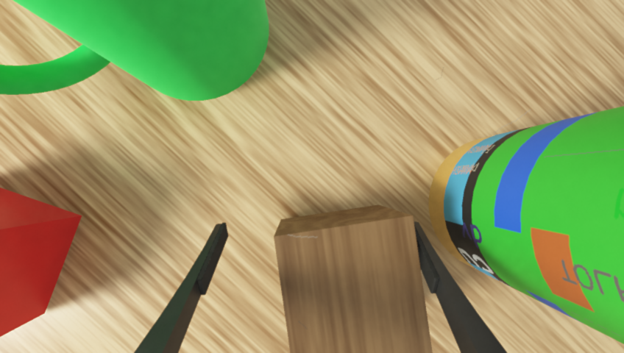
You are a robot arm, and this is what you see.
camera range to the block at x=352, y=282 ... 0.10 m
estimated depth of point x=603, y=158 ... 0.07 m
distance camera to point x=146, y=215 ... 0.14 m
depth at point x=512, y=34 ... 0.15 m
